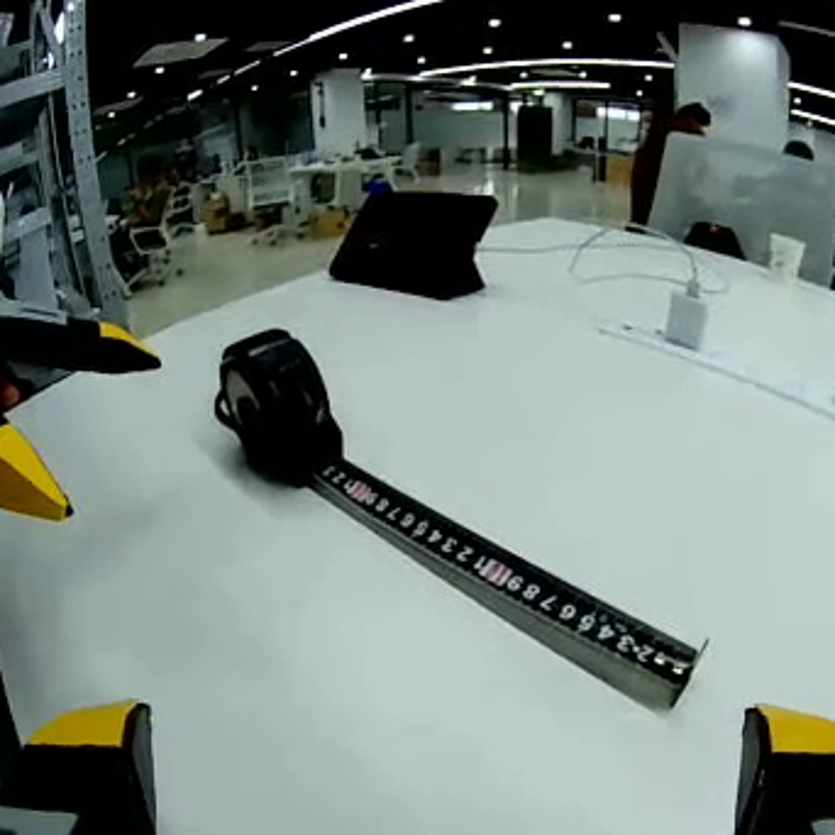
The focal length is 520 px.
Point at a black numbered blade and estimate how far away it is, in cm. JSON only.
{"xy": [623, 653], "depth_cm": 19.6}
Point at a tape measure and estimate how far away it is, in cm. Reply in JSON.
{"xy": [272, 399], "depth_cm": 28.7}
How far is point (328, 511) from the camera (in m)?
0.294
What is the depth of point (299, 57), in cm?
452.3
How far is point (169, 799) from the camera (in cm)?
15.0
